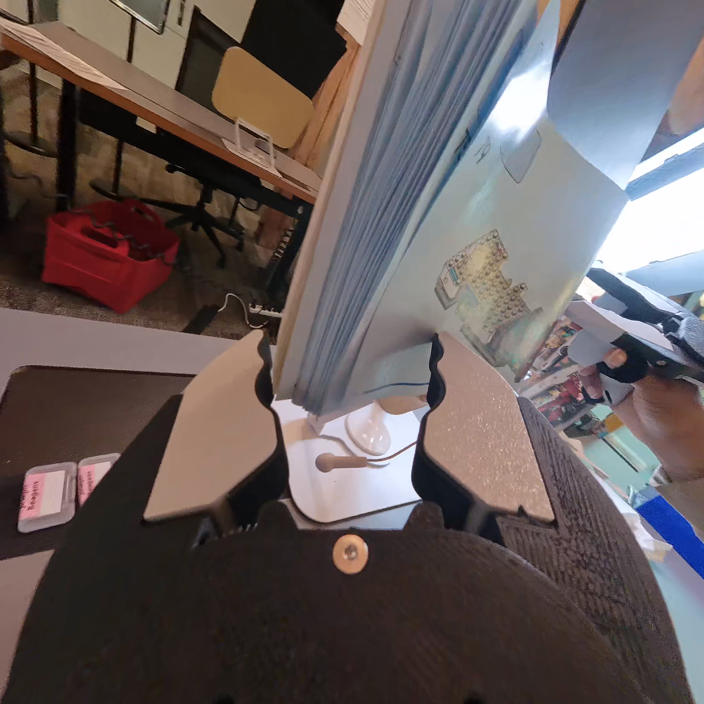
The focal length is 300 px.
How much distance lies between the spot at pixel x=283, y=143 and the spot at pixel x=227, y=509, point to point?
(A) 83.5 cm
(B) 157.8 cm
B
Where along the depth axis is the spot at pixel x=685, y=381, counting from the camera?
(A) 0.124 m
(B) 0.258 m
B
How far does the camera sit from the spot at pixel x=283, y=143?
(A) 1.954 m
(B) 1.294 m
B
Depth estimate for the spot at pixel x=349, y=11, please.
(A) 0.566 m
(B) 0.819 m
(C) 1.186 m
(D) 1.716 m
D
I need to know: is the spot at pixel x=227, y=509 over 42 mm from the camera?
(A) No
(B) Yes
B
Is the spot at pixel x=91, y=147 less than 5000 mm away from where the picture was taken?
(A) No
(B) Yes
B
